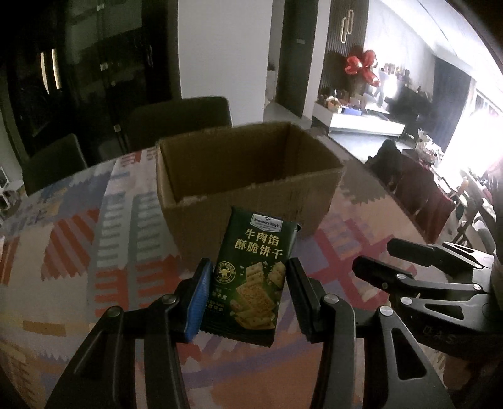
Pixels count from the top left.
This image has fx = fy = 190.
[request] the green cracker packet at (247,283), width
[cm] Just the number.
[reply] 4.3
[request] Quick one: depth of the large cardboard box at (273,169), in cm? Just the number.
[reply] 37.7
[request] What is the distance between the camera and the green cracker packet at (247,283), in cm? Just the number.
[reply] 10.9
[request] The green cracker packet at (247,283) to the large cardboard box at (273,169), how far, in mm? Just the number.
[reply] 301
